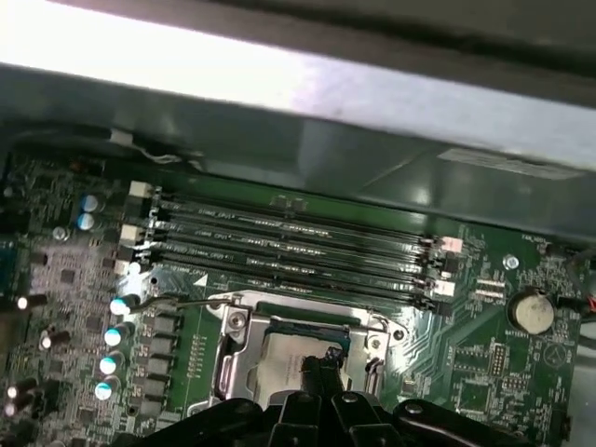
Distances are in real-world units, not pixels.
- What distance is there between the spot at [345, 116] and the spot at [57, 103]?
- 10.9 cm
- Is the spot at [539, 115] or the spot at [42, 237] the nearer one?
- The spot at [539, 115]
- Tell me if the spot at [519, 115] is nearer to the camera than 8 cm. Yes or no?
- Yes
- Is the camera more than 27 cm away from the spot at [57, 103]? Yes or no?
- No
